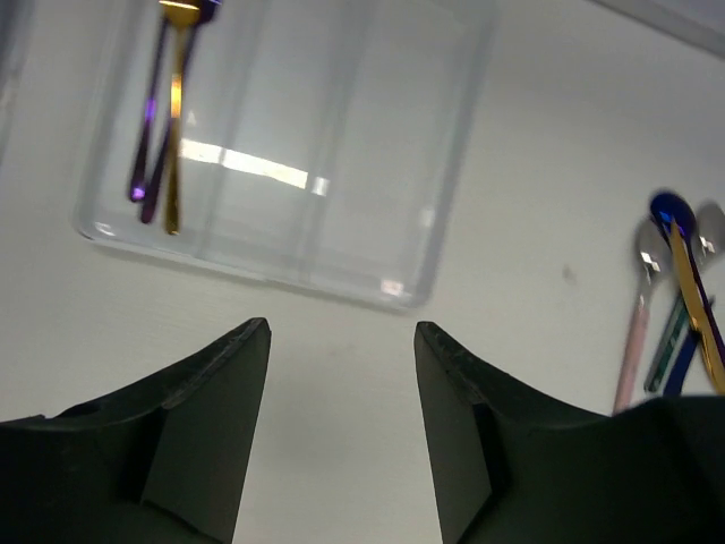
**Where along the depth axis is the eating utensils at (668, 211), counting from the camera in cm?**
43.9 centimeters

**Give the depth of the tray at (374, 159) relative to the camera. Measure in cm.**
37.4 centimeters

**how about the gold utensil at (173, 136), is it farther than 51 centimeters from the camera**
no

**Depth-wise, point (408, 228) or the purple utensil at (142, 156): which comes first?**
the purple utensil at (142, 156)

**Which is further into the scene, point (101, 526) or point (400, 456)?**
point (400, 456)

